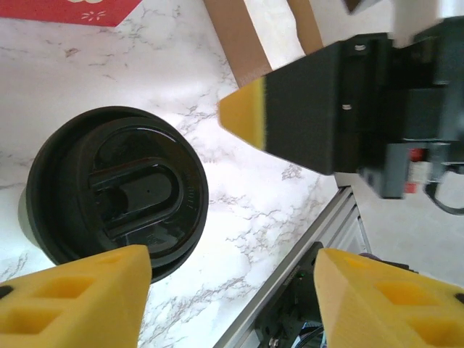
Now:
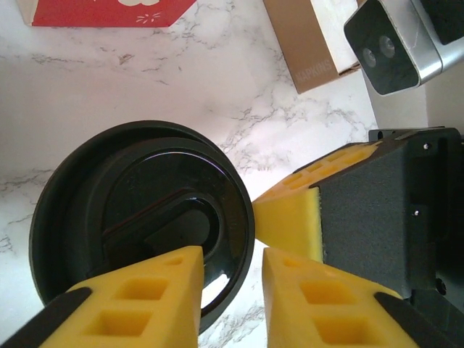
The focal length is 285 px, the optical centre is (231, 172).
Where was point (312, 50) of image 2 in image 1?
[252, 55]
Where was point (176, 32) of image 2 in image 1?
[123, 32]
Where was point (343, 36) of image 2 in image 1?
[282, 47]
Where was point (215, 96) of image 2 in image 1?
[161, 93]
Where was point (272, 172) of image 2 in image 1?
[218, 164]
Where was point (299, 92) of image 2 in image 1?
hidden
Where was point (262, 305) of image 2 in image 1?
[209, 288]
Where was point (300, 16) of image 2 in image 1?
[240, 25]
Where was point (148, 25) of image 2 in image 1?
[94, 23]
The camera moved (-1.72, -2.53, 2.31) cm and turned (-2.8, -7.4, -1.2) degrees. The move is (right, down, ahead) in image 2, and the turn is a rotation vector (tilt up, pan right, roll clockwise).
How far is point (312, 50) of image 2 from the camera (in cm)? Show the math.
Match in image 1: (252, 55)
Lens distortion: small
With the camera's turn undone = (252, 55) rotated by (2.8, 7.4, 1.2) degrees = (293, 37)
Disparity in x = 293 - 312 = -19 px
Pixels from centre = 293 - 231 = 62 px
Depth = (focal length * move right - pixels from centre * move ahead) / disparity = (285 * (-1.72) - 62 * 2.31) / (-19) = (-490.2 - 143.22) / (-19) = -633.42 / (-19) = 33.3 cm
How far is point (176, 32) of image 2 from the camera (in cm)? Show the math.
Match in image 1: (123, 32)
Lens distortion: small
With the camera's turn undone = (123, 32) rotated by (2.8, 7.4, 1.2) degrees = (164, 18)
Disparity in y = 18 - 32 = -14 px
Pixels from centre = 18 - 172 = -154 px
Depth = (focal length * move down - pixels from centre * move ahead) / disparity = (285 * (-2.53) - (-154) * 2.31) / (-14) = (-721.05 - (-355.74)) / (-14) = -365.31 / (-14) = 26.1 cm
